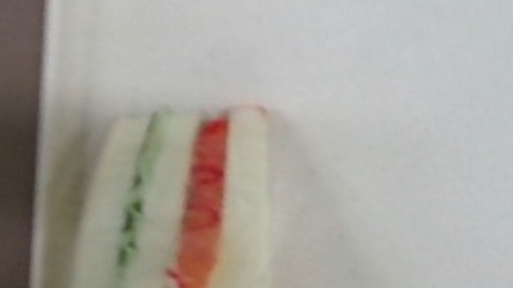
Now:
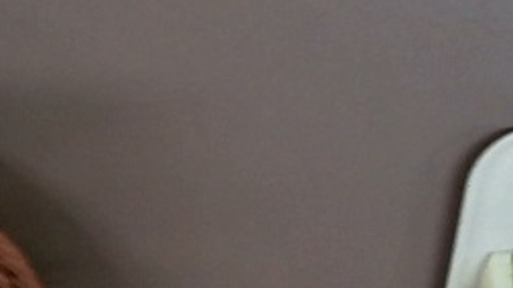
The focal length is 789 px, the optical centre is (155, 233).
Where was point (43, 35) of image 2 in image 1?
out of view
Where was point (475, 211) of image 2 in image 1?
[85, 40]
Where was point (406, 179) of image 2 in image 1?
out of view
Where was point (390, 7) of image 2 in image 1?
out of view
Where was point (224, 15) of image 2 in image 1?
out of view
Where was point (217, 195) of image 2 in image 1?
out of view
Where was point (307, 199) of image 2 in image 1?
out of view
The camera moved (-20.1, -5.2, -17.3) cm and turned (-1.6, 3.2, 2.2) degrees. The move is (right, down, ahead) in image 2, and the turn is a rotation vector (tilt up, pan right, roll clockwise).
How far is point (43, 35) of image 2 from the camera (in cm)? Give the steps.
In image 1: out of view, so can't triangulate
Depth by eye ≈ 40.5 cm
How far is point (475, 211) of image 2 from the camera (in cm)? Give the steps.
In image 1: (85, 40)
Lens distortion: small
Corrected for the turn = (85, 40) rotated by (1.6, -3.2, -2.2) degrees = (32, 19)
Shift in x = 32 − 475 = -443 px
Pixels from centre = 32 − 155 = -123 px
Depth = (focal length × move right − pixels from centre × move ahead) ÷ shift = (789 × (-20.1) − (-123) × (-17.3)) ÷ (-443) = (-15858.9 − 2127.9) ÷ (-443) = -17986.8 ÷ (-443) = 40.6 cm
